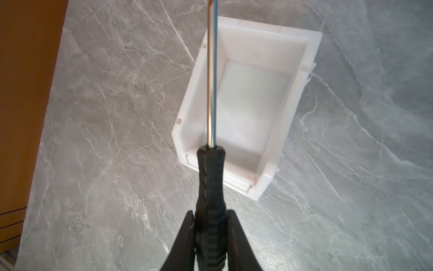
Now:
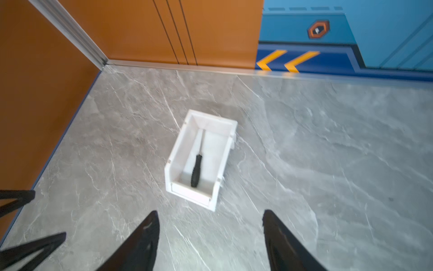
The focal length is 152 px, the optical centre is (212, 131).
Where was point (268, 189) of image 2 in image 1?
[361, 161]
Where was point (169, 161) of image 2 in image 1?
[179, 121]
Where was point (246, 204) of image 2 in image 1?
[316, 183]
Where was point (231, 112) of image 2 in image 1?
[288, 21]
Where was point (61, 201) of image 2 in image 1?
[66, 170]
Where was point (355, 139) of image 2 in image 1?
out of view
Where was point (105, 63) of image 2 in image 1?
out of view
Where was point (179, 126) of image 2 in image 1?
[194, 58]
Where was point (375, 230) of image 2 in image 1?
out of view
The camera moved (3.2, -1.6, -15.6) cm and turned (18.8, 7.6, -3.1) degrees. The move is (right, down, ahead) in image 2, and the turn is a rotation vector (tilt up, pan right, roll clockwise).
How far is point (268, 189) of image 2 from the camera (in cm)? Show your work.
Same point in image 1: (361, 161)
Lens distortion: small
Corrected for the turn = (361, 161) rotated by (-18.8, -7.6, 3.1) degrees = (338, 219)
Parallax in x = 338 - 268 = 70 px
Pixels from centre = 338 - 212 = 126 px
Depth = (focal length * move right - pixels from centre * move ahead) / parallax = (152 * 3.2 - 126 * (-15.6)) / 70 = (486.4 - (-1965.6)) / 70 = 2452 / 70 = 35.0 cm
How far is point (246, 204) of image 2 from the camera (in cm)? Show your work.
Same point in image 1: (316, 183)
Lens distortion: small, but non-square pixels can throw off triangulation
Estimated depth ≈ 34.3 cm
